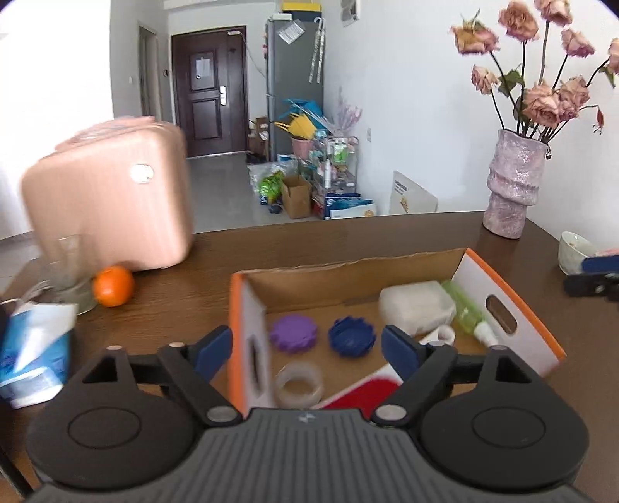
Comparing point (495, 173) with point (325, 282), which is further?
point (495, 173)

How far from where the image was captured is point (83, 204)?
335 millimetres

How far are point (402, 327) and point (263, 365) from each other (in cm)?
16.4

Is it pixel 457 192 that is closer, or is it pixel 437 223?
pixel 437 223

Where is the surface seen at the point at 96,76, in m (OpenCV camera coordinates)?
(-1.789, -1.547, 1.576)

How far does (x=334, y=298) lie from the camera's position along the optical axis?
0.380 meters

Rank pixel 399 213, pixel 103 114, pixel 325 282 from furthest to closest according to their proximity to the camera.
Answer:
pixel 103 114
pixel 399 213
pixel 325 282

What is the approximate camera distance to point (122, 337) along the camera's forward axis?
32.2cm

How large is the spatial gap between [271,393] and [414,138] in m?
1.351

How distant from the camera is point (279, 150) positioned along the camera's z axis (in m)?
2.849

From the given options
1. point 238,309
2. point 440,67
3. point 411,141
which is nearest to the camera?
point 238,309

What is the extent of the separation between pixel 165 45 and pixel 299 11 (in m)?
2.277

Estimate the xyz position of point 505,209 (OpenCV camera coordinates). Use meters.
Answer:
(0.442, -0.110, 0.531)

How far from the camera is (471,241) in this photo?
1.766 ft

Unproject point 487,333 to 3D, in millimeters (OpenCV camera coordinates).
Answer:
(221, 92, 299)

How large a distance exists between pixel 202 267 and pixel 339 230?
26.8 centimetres

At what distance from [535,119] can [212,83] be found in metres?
4.497

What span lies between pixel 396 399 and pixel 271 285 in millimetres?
293

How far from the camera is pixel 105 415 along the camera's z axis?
48 millimetres

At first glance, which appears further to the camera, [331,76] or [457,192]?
[331,76]

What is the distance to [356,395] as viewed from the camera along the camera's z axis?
0.788 feet

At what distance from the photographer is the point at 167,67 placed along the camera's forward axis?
10.578 feet

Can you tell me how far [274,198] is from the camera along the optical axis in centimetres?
248.1
